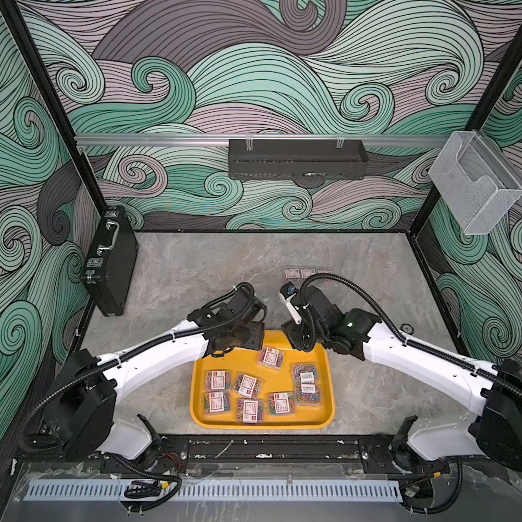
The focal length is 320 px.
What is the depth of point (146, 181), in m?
1.11
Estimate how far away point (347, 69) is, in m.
0.83
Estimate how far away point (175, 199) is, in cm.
117.4
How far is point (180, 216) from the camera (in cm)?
122.9
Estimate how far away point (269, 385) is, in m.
0.84
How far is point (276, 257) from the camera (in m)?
1.16
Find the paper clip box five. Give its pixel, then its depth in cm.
(246, 385), 83.0 cm
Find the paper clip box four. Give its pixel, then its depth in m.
(217, 381), 0.840 m
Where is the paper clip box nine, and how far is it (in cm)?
(302, 373), 85.5 cm
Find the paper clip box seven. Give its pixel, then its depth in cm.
(249, 411), 78.8 cm
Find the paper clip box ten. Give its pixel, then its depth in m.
(306, 394), 0.827 m
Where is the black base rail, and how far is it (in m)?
(180, 456), 0.741 m
